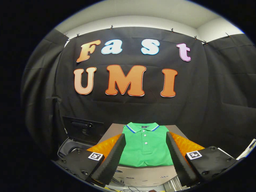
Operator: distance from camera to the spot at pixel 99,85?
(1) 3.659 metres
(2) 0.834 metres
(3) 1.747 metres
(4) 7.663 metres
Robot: (2)
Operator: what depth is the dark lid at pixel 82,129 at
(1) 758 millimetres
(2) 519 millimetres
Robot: (2)
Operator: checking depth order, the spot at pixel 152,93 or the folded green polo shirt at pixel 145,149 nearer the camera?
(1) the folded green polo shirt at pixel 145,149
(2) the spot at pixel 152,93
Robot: (1)
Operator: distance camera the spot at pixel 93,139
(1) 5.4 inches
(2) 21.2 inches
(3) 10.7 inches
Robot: (2)
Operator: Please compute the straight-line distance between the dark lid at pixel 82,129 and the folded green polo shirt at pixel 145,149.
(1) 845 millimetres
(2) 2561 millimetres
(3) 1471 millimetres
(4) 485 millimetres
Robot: (4)
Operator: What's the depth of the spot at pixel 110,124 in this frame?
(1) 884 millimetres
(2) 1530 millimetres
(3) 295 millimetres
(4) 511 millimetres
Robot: (1)
